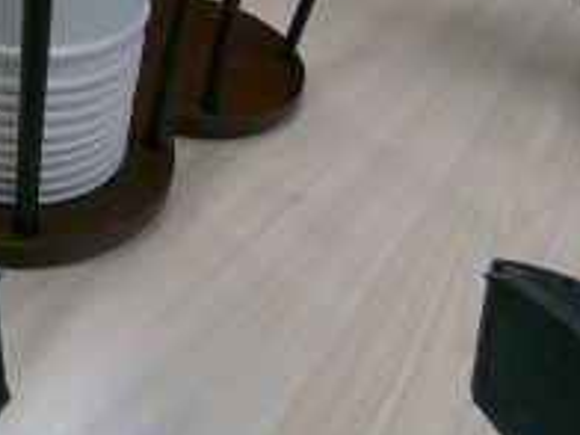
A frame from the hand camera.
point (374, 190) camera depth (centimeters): 27.6
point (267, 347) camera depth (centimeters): 20.1
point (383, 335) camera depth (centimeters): 21.9
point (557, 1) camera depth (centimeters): 50.3
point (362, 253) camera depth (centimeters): 24.6
